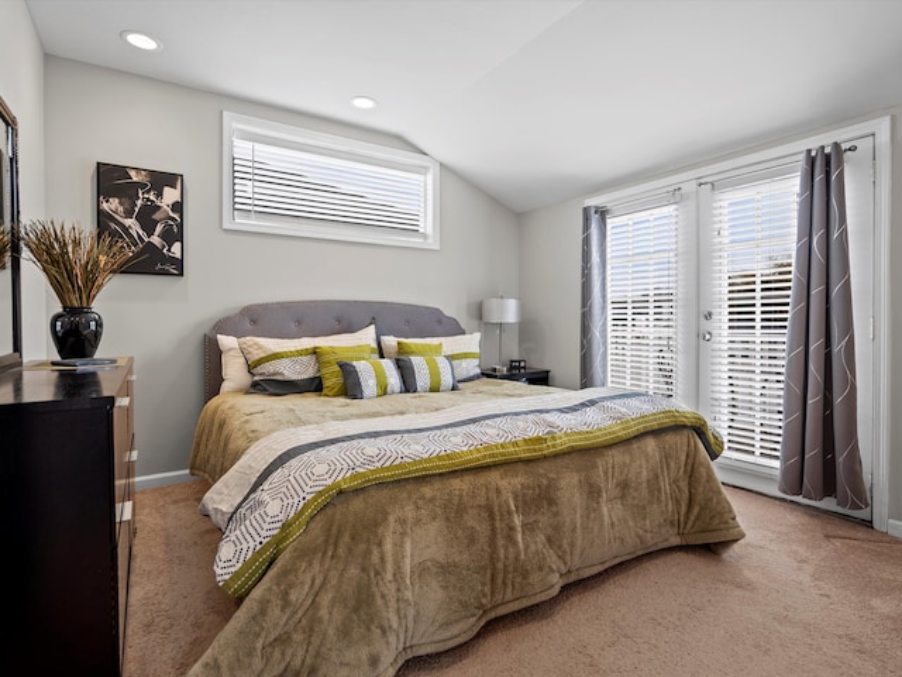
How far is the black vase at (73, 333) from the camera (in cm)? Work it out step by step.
Endpoints: (50, 331), (103, 331)
True size ~ 20.8 cm
Size in the image = 103 - 50 = 53 px
Focal length ~ 490 px
Depth = focal length * true size / size in the image = 490 * 20.8 / 53 = 192.3 cm
